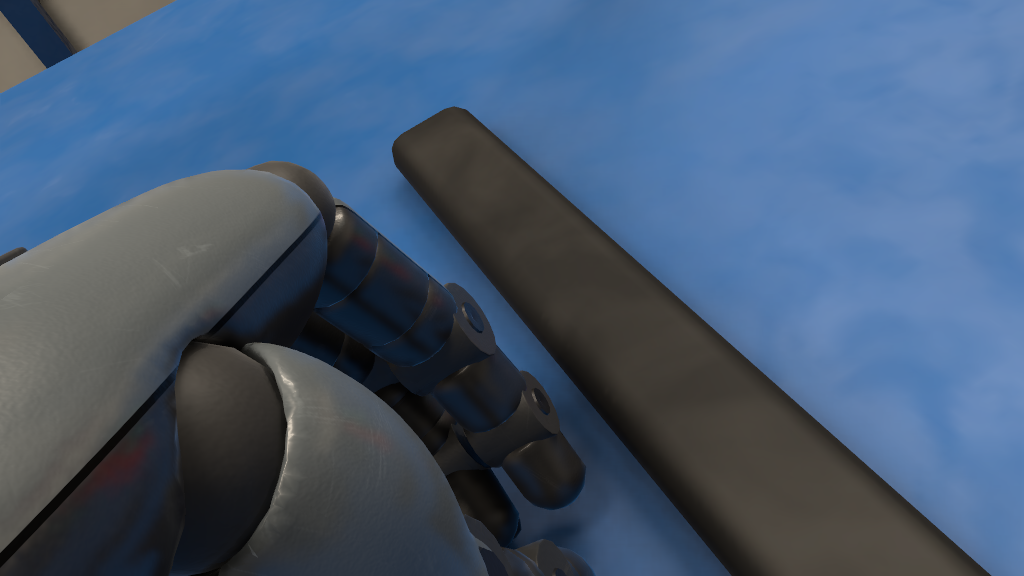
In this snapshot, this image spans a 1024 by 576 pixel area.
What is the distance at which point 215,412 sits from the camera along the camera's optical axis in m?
0.081

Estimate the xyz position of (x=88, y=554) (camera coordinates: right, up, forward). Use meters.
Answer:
(-0.032, -0.020, 0.064)

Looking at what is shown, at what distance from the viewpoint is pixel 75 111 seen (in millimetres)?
502

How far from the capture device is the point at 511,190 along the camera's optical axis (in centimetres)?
26.2

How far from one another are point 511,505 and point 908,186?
0.142m

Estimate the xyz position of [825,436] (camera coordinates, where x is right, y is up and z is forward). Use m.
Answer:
(0.064, -0.030, 0.169)

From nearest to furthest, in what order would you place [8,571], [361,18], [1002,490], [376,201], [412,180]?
[8,571] < [1002,490] < [412,180] < [376,201] < [361,18]

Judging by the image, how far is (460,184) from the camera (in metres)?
0.274

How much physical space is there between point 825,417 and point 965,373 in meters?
0.032

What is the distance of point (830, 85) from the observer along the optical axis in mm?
275

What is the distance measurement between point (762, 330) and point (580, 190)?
0.295ft

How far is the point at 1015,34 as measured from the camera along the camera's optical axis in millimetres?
261

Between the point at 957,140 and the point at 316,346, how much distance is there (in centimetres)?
19.0

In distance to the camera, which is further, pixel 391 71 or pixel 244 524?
pixel 391 71

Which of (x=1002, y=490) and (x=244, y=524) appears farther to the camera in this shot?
(x=1002, y=490)

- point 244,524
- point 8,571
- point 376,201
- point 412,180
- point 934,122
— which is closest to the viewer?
point 8,571

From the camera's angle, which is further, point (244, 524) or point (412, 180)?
point (412, 180)

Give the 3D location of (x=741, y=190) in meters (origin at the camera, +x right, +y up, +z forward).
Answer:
(0.070, 0.030, 0.253)

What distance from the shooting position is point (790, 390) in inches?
7.80

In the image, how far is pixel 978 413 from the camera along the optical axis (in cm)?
17.9

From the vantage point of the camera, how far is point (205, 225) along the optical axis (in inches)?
3.97

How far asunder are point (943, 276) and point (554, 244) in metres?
0.100

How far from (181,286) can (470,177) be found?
0.626 ft
